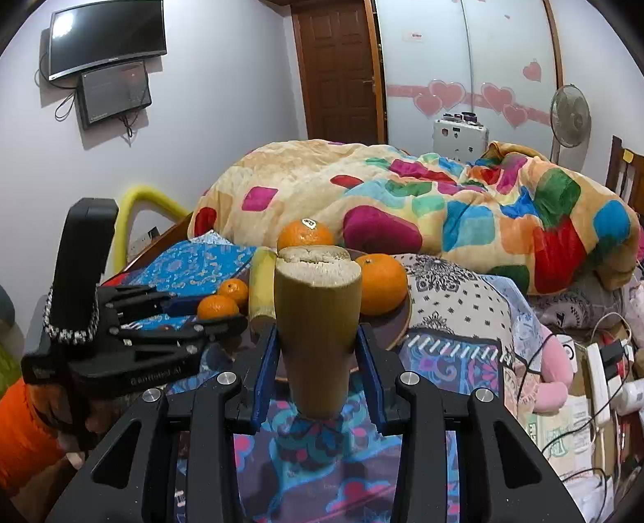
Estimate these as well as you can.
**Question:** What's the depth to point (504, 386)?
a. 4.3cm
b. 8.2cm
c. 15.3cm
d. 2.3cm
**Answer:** c

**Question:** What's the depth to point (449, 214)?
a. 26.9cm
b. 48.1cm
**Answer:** b

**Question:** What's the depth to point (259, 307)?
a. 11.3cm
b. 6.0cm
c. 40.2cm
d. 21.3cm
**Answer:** d

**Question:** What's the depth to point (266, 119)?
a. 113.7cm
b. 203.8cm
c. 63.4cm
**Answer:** b

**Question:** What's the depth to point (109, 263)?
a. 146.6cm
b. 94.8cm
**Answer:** b

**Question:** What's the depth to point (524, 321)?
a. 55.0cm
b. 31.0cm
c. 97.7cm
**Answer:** b

